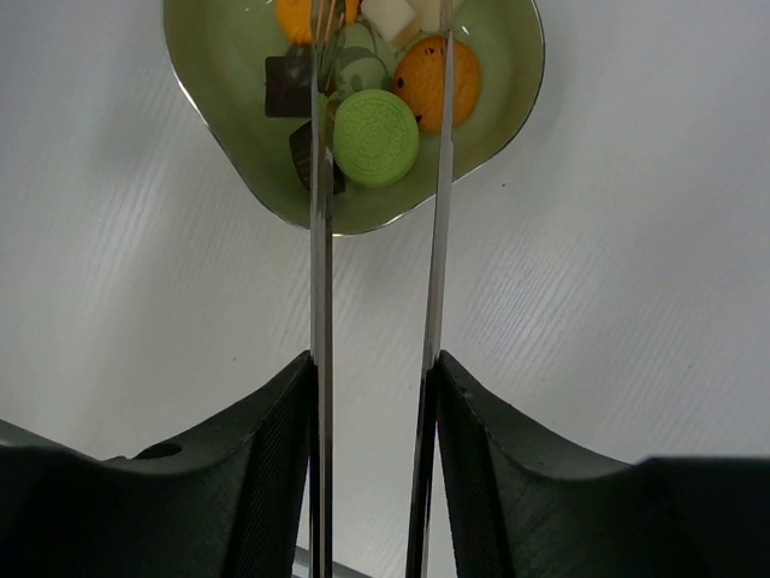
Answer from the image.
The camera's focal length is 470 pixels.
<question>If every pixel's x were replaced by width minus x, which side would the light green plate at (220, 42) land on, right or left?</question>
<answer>Right</answer>
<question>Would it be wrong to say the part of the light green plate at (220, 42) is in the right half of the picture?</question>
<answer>Yes</answer>
